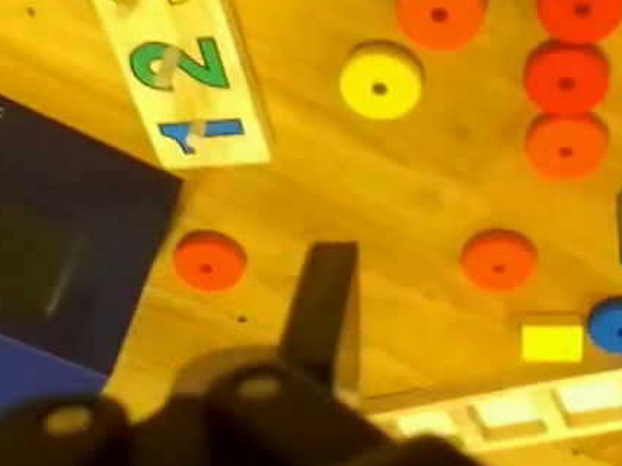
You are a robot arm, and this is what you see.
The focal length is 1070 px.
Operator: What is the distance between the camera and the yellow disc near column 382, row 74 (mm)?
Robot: 468 mm
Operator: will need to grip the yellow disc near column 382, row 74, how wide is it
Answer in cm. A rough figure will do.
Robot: 4 cm
